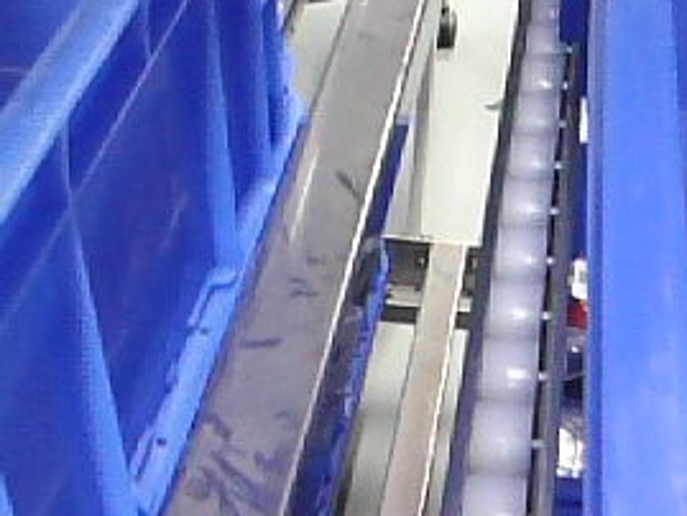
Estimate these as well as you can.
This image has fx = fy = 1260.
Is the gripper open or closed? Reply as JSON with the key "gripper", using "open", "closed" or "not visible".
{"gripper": "not visible"}
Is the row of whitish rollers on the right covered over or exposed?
The rollers are exposed, with nothing resting on the part in view.
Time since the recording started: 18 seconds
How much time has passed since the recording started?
18 seconds
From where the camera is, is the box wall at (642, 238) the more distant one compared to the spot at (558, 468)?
no
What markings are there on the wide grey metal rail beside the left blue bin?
The rail has dark scuffs and scratch-like marks on its surface.
